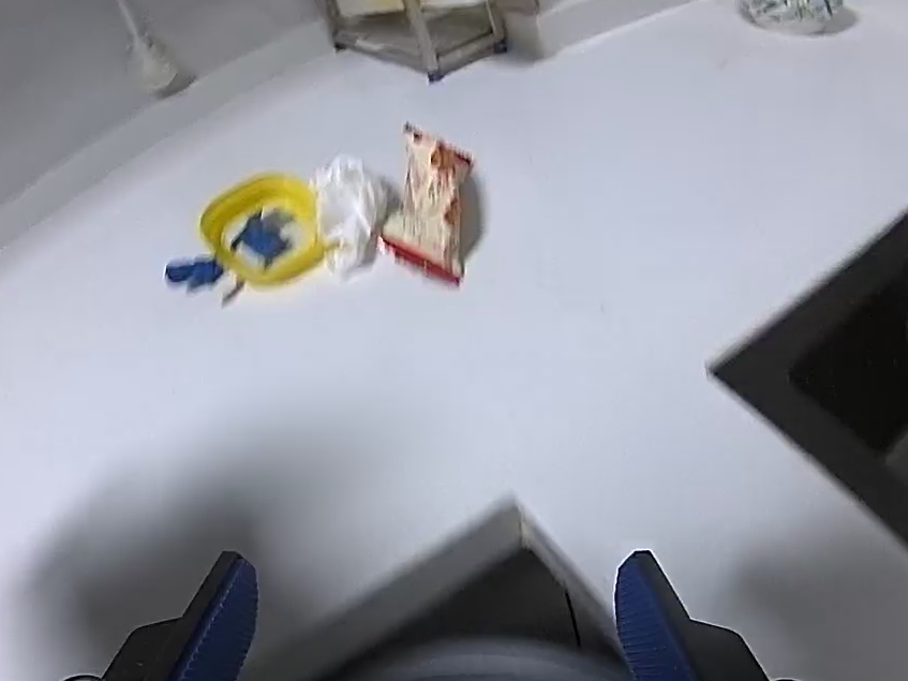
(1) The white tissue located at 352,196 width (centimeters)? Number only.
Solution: 4
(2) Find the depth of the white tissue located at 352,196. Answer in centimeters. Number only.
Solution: 36
